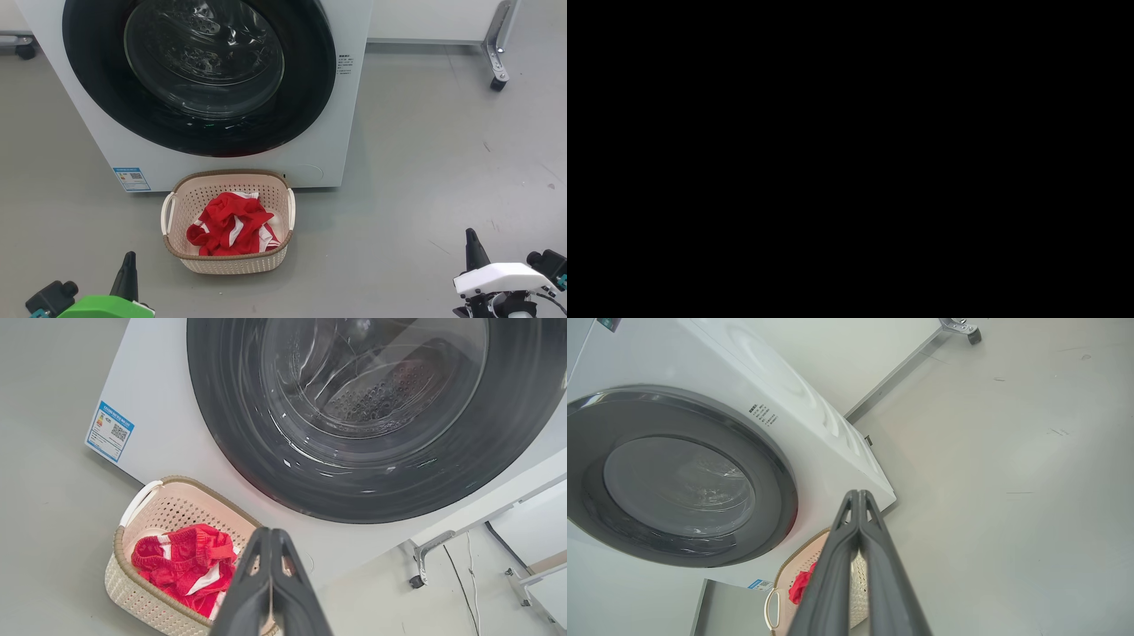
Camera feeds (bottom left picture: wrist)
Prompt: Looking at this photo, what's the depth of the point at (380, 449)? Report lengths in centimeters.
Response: ~48.9 cm

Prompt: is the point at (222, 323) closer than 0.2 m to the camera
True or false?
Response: false

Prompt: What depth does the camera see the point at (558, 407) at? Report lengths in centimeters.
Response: ~39.4 cm

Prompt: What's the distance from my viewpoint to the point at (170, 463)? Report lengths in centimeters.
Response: ~54.6 cm

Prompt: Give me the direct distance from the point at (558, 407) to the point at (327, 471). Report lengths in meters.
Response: ~0.311 m

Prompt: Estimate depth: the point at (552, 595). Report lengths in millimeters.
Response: ~2318 mm

